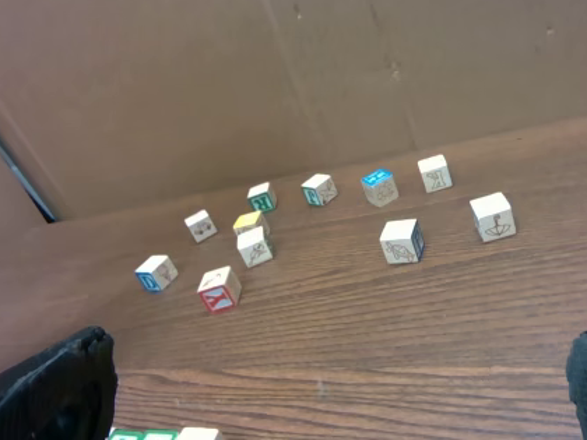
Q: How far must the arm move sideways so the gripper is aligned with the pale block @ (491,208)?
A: 11.9 centimetres right
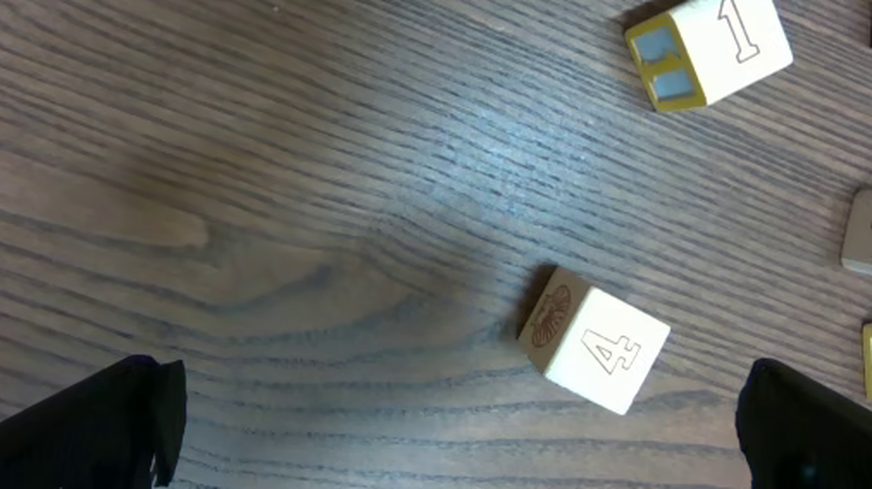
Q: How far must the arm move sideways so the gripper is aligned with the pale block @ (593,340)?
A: 4.5 centimetres right
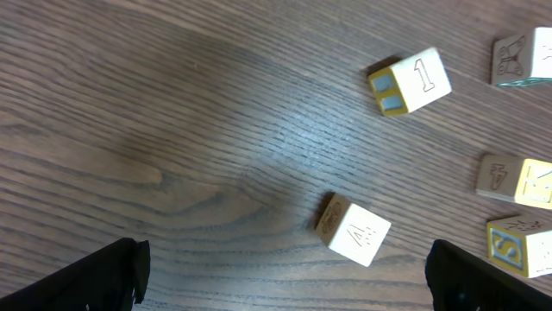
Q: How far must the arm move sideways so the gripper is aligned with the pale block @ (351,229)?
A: 4.4 centimetres right
